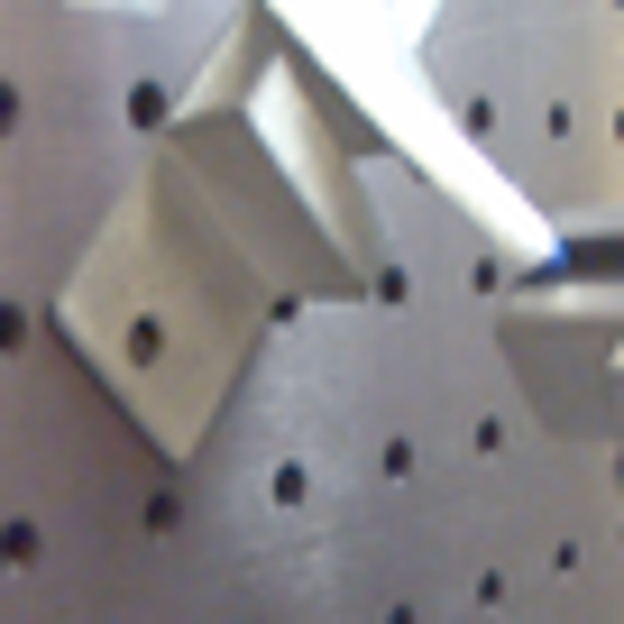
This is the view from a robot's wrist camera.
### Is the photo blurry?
Yes, it is blurry.

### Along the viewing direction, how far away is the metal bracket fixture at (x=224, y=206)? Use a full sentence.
In this image, the depth of the metal bracket fixture at (x=224, y=206) is roughly 15.2 cm.

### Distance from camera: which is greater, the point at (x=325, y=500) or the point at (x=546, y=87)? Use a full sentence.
Between the point at (x=325, y=500) and the point at (x=546, y=87), the object deeper in the scene is the point at (x=546, y=87).

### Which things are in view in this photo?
Angled metal pieces, a bright white strip and a surface with holes.

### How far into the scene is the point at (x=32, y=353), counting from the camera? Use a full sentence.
The camera sees the point at (x=32, y=353) at a depth of 14.0 cm.

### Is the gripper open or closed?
It is not possible to tell from this photo whether the gripper is open or closed.

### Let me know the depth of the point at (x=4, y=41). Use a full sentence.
The point at (x=4, y=41) has a depth from the camera of 13.6 cm.

